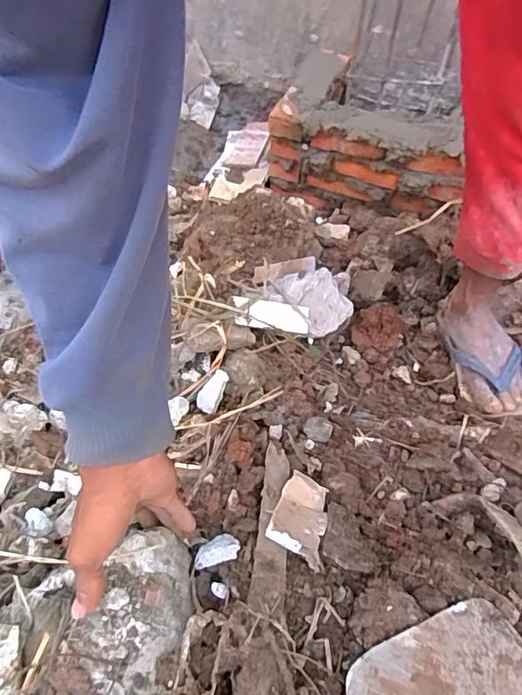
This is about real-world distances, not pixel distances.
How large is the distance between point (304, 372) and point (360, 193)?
0.571 m

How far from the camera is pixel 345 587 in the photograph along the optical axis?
17.39 inches

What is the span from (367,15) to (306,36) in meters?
0.206

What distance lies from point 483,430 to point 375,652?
0.274 meters

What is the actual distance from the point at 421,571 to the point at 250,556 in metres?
0.153

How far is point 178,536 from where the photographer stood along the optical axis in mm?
467

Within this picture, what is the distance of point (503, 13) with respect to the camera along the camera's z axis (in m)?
0.471

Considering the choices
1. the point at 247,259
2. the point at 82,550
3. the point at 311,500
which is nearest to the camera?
the point at 82,550

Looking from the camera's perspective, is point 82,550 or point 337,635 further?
point 337,635

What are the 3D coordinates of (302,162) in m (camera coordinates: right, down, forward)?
(0.092, -0.406, 1.111)

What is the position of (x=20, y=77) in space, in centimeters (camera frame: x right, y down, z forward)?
(-10.6, -11.9, 22.3)

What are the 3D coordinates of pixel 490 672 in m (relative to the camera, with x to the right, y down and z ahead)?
(0.177, 0.252, 0.380)

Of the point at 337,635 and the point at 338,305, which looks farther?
the point at 338,305

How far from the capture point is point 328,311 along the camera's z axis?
2.612 feet

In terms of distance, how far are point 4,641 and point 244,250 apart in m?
0.663

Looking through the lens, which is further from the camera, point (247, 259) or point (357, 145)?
point (357, 145)

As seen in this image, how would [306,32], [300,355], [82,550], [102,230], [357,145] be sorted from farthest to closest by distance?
[306,32] → [357,145] → [300,355] → [82,550] → [102,230]

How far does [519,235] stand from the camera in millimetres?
652

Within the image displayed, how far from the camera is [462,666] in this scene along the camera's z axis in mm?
379

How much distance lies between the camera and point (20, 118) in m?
0.222

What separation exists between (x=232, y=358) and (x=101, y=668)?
1.216ft

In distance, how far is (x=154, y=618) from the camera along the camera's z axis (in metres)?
0.397

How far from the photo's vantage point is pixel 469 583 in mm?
429
